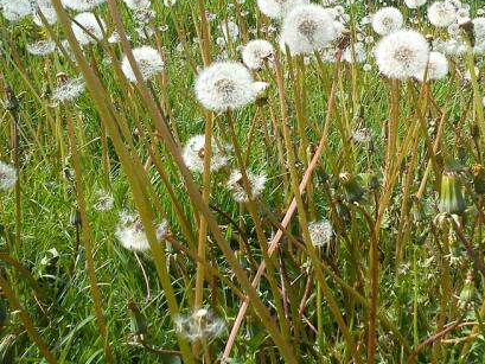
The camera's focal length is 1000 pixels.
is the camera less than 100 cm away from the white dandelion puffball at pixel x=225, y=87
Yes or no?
Yes
